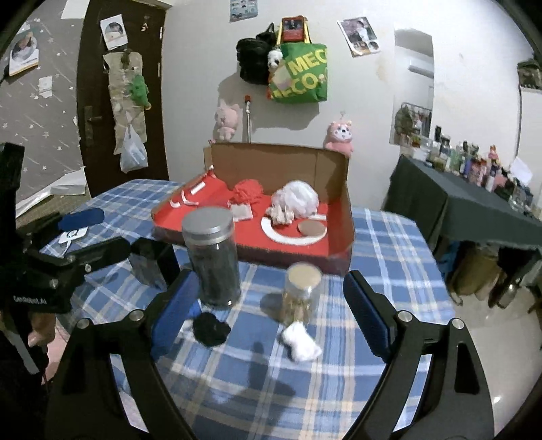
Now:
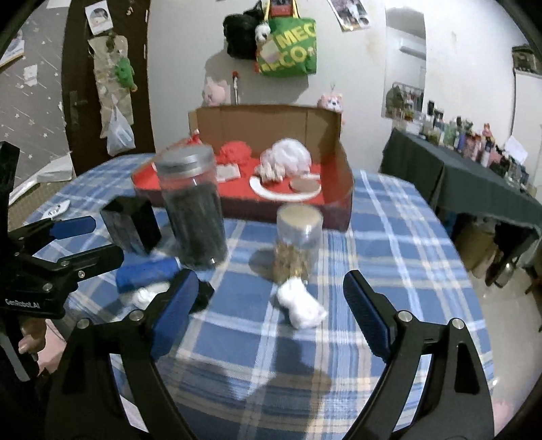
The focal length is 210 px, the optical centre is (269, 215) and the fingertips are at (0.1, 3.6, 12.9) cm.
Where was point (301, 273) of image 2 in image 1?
[303, 318]
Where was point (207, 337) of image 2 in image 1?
[224, 366]
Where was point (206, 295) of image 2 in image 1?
[224, 333]
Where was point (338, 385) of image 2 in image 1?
[326, 406]
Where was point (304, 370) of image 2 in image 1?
[300, 394]
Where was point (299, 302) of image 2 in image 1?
[300, 342]
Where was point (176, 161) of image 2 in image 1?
[201, 232]
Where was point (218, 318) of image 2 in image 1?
[234, 351]
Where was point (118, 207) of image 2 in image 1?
[144, 251]
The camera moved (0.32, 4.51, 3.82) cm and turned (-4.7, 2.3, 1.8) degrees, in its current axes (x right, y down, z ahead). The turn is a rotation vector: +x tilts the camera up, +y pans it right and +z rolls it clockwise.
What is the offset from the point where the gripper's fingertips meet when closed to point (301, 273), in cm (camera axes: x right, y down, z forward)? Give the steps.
Same point in image 1: (303, 318)
Lens distortion: too large to triangulate
Depth by eye ~ 19.5 cm
Right of the camera ~ 3.1 cm
Down from the camera ~ 5.6 cm
Offset = (right, down, depth) - fingertips = (3.1, 5.6, 19.5) - (0.1, 3.6, 12.9) = (3.0, 2.0, 6.6) cm
Between the fingers? no
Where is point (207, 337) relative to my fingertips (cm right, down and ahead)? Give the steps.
Same point in image 1: (224, 366)
Lens distortion: significant, but it mostly cancels in the depth
Corrected for the turn = (224, 366) rotated by (4.7, -2.3, -1.8) degrees = (222, 344)
Shift in x = 222 - 207 = 15 px
Pixels from centre = 222 - 269 = -47 px
Depth = (focal length * move right - pixels from centre * move ahead) / shift = (210 * 0.32 - (-47) * 3.82) / 15 = (67.2 - (-179.54)) / 15 = 246.74 / 15 = 16.4 cm
Right of the camera ~ -5.8 cm
Down from the camera ~ 11.2 cm
Offset = (right, down, depth) - fingertips = (-5.8, 11.2, 16.4) - (0.1, 3.6, 12.9) = (-5.9, 7.6, 3.5) cm
Between the fingers? no
